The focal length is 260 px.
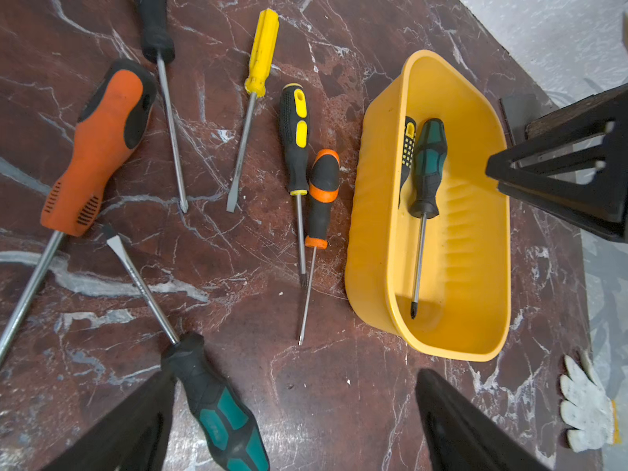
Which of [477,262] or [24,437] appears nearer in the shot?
[24,437]

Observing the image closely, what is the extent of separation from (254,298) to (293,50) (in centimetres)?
21.4

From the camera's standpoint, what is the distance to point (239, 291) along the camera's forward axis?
19.1 centimetres

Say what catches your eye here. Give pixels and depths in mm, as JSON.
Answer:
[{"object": "green-handled screwdriver", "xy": [218, 403], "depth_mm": 151}]

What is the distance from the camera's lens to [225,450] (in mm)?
148

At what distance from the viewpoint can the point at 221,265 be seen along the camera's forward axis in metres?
0.19

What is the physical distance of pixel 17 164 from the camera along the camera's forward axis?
0.432 ft

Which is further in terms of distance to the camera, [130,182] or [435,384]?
[130,182]

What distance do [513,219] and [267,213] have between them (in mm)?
420

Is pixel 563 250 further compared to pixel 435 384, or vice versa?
pixel 563 250

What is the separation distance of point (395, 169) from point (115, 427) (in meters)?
0.20

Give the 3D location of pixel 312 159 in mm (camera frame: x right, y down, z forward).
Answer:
(-3, -65, 243)

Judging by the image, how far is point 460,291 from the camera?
303mm

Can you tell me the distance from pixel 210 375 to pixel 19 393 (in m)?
0.09

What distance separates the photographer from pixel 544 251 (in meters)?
0.49

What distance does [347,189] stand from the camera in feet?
0.86

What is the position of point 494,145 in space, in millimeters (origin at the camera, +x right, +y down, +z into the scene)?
(197, -94, 309)

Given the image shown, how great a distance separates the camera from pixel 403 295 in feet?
0.93
